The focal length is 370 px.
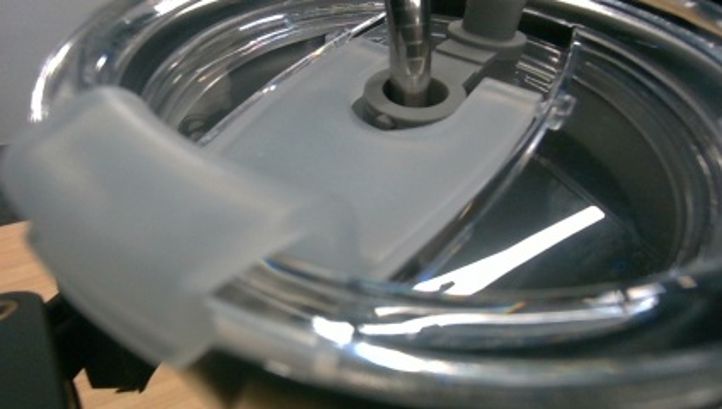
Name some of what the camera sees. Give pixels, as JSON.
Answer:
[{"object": "clear lid", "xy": [407, 196]}]

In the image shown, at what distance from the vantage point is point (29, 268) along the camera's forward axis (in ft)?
1.152

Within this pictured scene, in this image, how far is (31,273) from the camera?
347 mm

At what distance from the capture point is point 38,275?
0.346 metres

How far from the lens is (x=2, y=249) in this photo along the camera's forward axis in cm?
36.5

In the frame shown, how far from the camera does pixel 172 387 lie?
0.278 meters
